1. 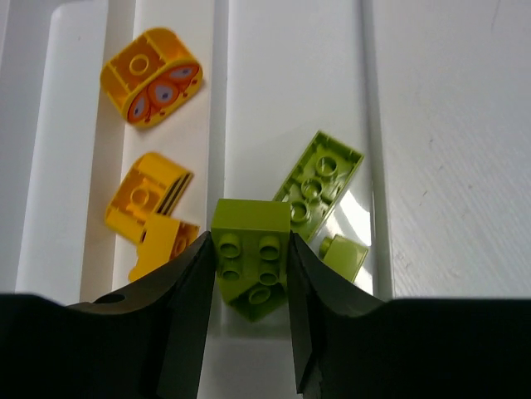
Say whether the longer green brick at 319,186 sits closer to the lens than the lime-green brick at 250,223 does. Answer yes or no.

No

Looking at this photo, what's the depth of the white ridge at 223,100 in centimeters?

23.4 centimetres

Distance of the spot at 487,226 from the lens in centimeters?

19.2 centimetres

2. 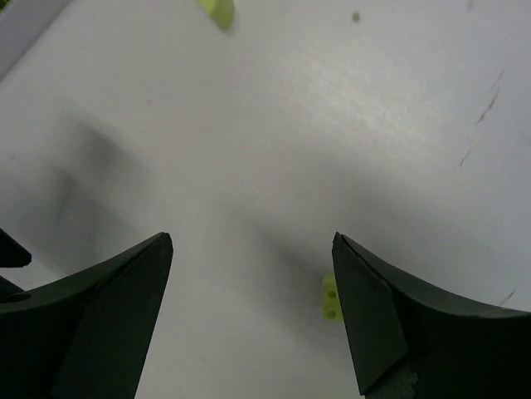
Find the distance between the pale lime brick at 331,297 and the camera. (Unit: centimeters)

25.0 centimetres

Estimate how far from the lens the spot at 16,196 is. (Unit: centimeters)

36.7 centimetres

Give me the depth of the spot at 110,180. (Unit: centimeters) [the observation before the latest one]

22.7 centimetres

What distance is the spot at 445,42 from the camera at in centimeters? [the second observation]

21.5 centimetres

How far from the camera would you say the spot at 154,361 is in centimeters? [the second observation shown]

34.0 centimetres

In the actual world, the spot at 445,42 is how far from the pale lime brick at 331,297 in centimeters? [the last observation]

19.6 centimetres

